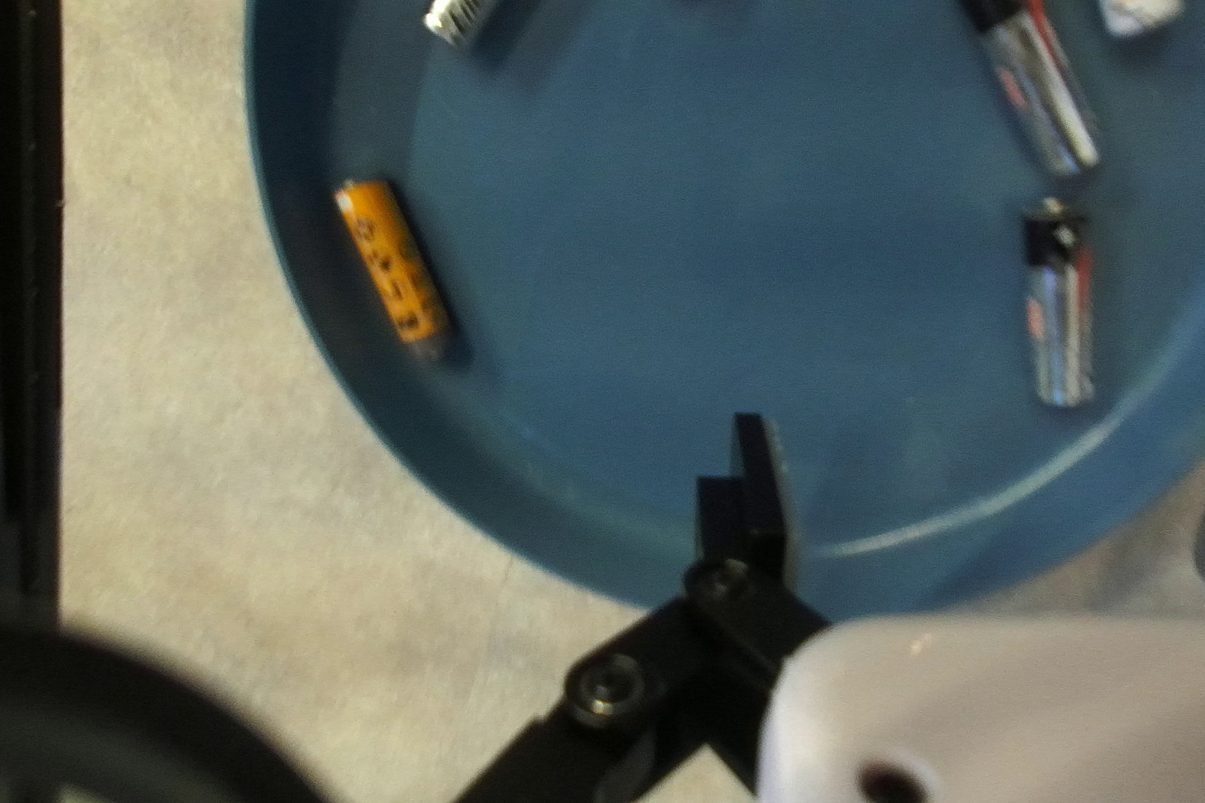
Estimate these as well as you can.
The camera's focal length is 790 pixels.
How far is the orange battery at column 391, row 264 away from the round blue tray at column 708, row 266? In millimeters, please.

Roughly 84 millimeters.

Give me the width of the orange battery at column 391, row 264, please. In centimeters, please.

Roughly 1.4 centimeters.

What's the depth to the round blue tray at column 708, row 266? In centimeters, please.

Roughly 21.3 centimeters.

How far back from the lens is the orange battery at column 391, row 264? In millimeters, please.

Roughly 208 millimeters.

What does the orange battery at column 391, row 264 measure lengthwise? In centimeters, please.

Roughly 5.2 centimeters.

